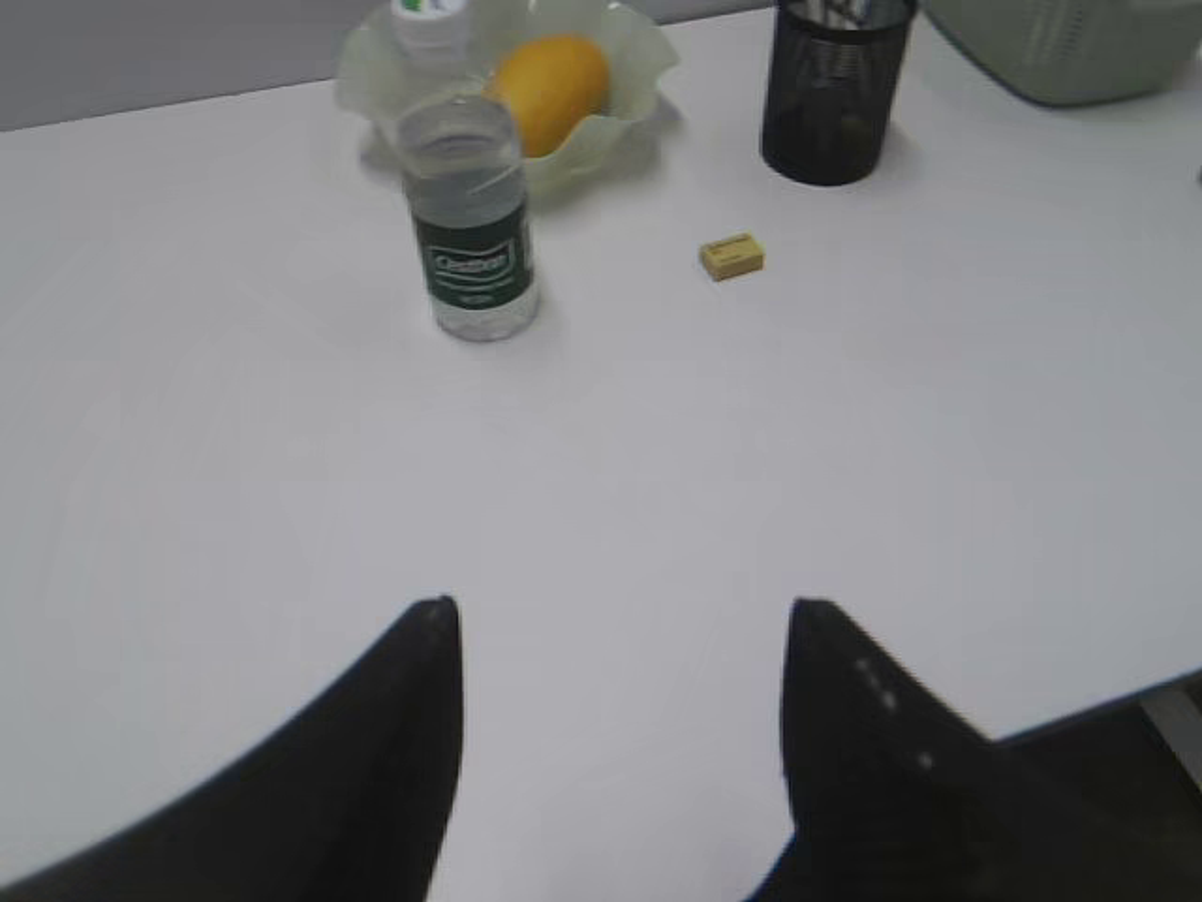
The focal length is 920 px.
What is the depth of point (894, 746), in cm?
8.2
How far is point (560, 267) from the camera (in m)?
0.51
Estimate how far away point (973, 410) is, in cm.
44.1
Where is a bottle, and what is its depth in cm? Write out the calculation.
Pixel: (457, 145)
Opposite edges: (415, 227), (524, 211)
Apparent span = sqrt((524 - 415)**2 + (227 - 211)**2) = 110 px
Physical span ~ 5.1 cm
Depth = focal length * physical span / apparent span = 920 * 5.1 / 110 = 42.7 cm
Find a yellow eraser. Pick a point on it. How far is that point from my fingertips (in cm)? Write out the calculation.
Where the fingertips would meet: pixel (622, 669), depth ~ 12.0 cm
Yellow eraser: pixel (737, 254), depth ~ 50.4 cm
Forward = object depth - fingertip depth = 50.4 - 12.0 = 38.4 cm
Right of the fingertips ~ 7.0 cm
Down from the fingertips ~ -12.3 cm
Straight-line distance = sqrt(forward**2 + right**2 + down**2) = sqrt(38.4**2 + 7.0**2 + (-12.3)**2) = 40.9 cm
